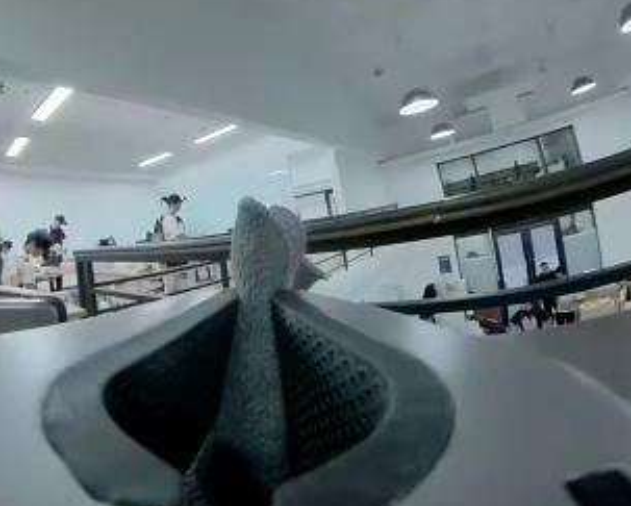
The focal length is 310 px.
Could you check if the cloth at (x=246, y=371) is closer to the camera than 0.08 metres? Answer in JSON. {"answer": false}
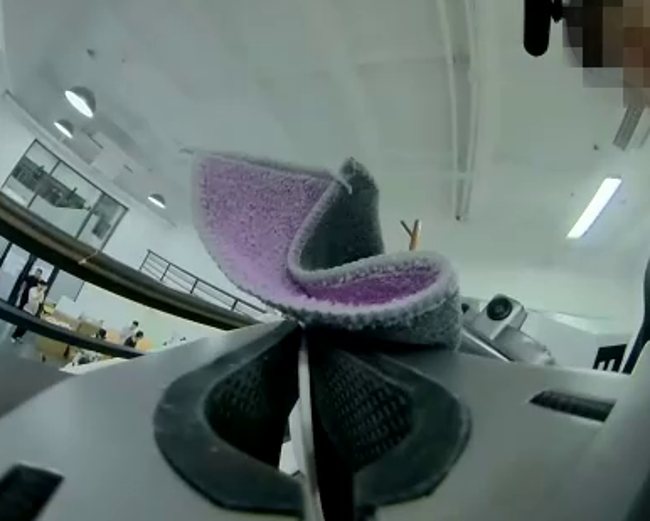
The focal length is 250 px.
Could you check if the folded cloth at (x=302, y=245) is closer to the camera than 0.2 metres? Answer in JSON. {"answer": true}
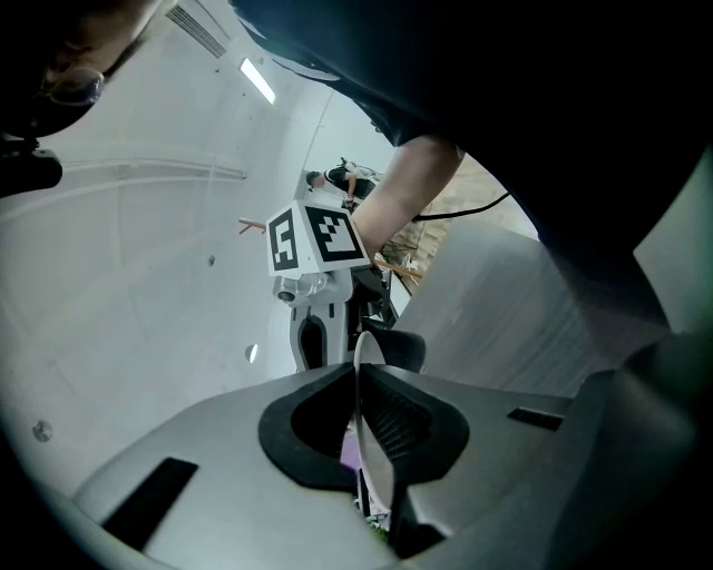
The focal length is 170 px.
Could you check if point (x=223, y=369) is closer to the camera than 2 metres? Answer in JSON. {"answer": false}
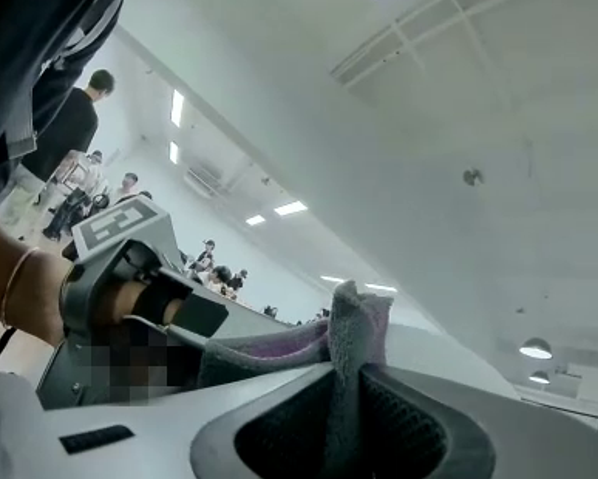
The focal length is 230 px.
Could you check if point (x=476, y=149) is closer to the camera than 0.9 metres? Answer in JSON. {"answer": false}
